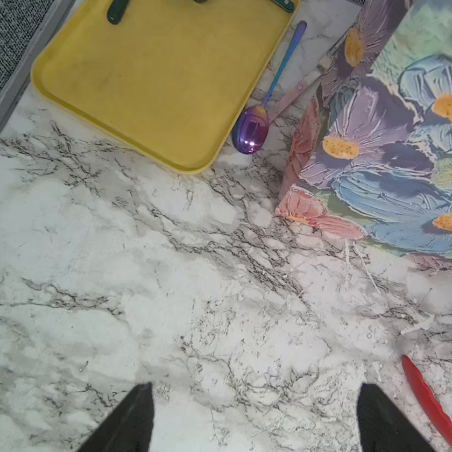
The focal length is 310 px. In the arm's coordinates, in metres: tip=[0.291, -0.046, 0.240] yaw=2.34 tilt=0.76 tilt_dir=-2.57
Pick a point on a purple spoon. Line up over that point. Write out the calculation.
Purple spoon: pixel (251, 125)
Going straight down, the gripper lands at: (208, 339)
Gap right in the picture ≈ 0.042 m
Gap up in the picture ≈ 0.220 m
Picture right, in the arm's axes = (cos(yaw), sin(yaw)) = (cos(2.34), sin(2.34)) = (-0.696, 0.718)
Picture up, in the arm's axes = (-sin(yaw), cos(yaw)) = (-0.718, -0.696)
Move = gap right × picture right + gap up × picture up = 0.042 × (-0.696, 0.718) + 0.220 × (-0.718, -0.696) = (-0.187, -0.123) m
Target = tip + move = (0.291, -0.046) + (-0.187, -0.123) = (0.104, -0.169) m
Length of the move = √((-0.187)² + (-0.123)²) = 0.224 m
Lined up already (within 0.02 m)? 0.224 ≥ 0.02, so no
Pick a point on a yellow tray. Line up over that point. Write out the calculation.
Yellow tray: pixel (158, 77)
Going straight down, the gripper lands at: (208, 339)
Gap right in the picture ≈ -0.070 m
Gap up in the picture ≈ 0.278 m
Picture right, in the arm's axes = (cos(yaw), sin(yaw)) = (cos(2.34), sin(2.34)) = (-0.696, 0.718)
Picture up, in the arm's axes = (-sin(yaw), cos(yaw)) = (-0.718, -0.696)
Move = gap right × picture right + gap up × picture up = -0.070 × (-0.696, 0.718) + 0.278 × (-0.718, -0.696) = (-0.151, -0.244) m
Target = tip + move = (0.291, -0.046) + (-0.151, -0.244) = (0.140, -0.290) m
Length of the move = √((-0.151)² + (-0.244)²) = 0.287 m
Lined up already (within 0.02 m)? 0.287 ≥ 0.02, so no
